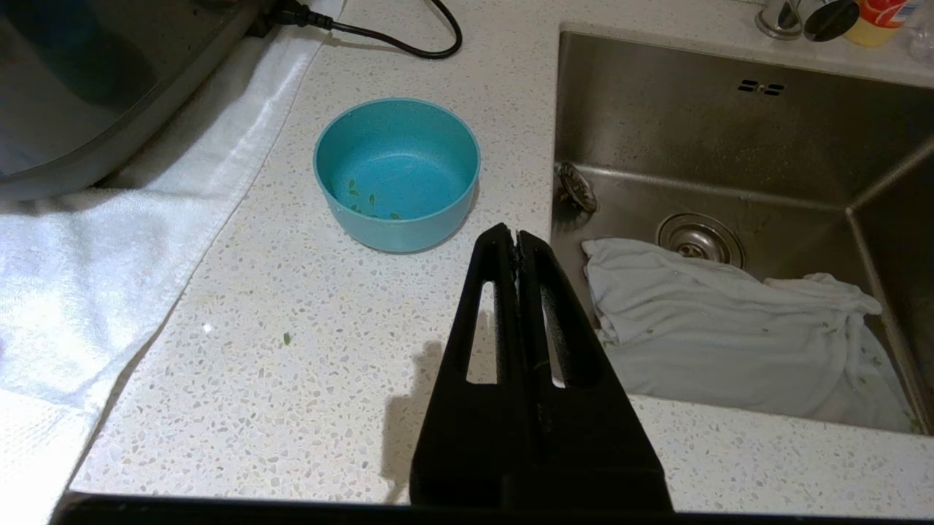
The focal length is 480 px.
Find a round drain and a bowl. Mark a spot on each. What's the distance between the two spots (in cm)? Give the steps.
Round drain: at (695, 235), depth ≈ 64.3 cm
Bowl: at (397, 150), depth ≈ 36.8 cm
Difference in the image plane ≈ 36.8 cm
Depth difference = 64.3 − 36.8 = 27.5 cm
Distance = √(difference in the image plane² + depth difference²) = √(36.8² + 27.5²) = 45.9 cm
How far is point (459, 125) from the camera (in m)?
0.338
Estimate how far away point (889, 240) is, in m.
0.629
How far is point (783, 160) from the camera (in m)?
0.626
